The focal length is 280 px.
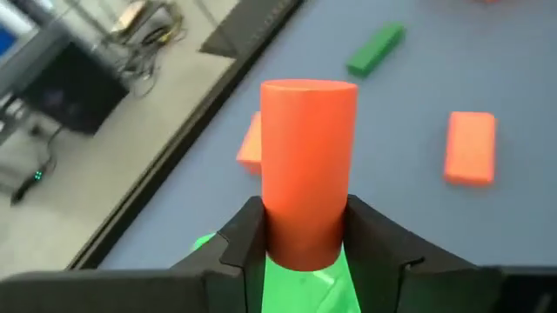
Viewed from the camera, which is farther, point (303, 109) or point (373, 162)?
point (373, 162)

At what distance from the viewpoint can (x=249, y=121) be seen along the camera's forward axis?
1.146ft

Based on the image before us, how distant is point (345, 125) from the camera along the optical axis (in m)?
0.08

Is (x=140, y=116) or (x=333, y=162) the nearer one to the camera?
(x=333, y=162)

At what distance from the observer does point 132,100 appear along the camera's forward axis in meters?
2.14

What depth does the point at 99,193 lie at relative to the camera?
1719 mm

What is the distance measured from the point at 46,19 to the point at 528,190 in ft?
9.11

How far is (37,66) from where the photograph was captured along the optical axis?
1.76 m

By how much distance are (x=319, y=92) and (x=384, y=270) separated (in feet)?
0.16

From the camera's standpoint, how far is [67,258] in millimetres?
1535

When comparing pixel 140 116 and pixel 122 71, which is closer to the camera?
pixel 140 116

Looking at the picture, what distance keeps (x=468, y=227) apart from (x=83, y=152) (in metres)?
2.40

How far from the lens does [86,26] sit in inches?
94.44

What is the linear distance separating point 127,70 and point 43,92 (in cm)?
75.3

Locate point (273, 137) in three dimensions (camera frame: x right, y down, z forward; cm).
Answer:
(-0.2, -0.7, 8.6)

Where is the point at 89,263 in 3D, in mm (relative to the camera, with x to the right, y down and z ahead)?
(-215, 117, 312)

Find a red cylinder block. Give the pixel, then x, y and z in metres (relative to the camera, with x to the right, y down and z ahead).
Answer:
[306,156], at (0.008, -0.001, 0.083)

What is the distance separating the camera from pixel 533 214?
7.82 inches
